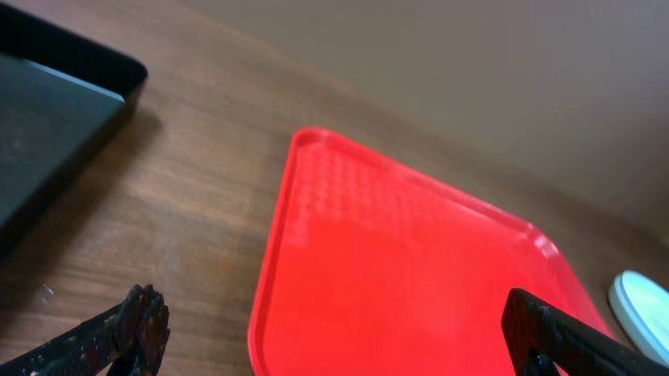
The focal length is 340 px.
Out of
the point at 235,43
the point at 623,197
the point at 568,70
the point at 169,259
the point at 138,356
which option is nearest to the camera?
the point at 138,356

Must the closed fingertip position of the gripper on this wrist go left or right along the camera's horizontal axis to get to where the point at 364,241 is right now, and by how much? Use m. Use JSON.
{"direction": "right", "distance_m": 0.028}

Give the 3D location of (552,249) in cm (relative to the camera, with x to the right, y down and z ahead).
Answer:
(30.7, 8.5, 47.5)

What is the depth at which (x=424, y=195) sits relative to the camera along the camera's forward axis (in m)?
0.433

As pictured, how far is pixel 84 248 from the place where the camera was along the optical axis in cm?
20.1

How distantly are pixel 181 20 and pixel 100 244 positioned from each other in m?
0.375

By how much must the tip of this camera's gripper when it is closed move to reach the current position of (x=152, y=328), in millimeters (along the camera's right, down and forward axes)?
(-47, 3, -7)

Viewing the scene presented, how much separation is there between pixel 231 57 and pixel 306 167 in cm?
21.5

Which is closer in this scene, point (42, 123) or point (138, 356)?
point (138, 356)

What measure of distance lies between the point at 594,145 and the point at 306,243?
2.238 feet

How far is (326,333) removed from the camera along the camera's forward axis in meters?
0.237

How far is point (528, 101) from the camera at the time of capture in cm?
61.1

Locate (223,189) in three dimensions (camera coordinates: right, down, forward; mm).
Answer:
(-94, 0, 286)

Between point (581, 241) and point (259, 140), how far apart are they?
22.87 inches

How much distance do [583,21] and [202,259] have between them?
638mm

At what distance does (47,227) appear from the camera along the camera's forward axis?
0.200m

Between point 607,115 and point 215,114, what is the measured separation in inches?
27.43

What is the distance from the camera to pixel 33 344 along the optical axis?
0.531 feet

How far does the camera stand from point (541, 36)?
0.534 meters

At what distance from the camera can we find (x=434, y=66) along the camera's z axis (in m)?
0.566

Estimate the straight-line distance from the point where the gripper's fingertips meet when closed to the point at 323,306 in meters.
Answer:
0.165

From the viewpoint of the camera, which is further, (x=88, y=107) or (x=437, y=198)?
(x=437, y=198)

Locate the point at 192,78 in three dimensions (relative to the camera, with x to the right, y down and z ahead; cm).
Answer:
(-16.0, -12.4, 37.9)

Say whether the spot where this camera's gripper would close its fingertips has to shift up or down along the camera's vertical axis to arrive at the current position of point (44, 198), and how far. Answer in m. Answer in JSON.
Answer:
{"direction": "up", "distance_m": 0.028}

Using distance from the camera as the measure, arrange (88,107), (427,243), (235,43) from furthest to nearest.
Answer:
(235,43) > (427,243) > (88,107)

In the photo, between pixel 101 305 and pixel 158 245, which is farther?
pixel 158 245

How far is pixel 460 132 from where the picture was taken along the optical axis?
2.135ft
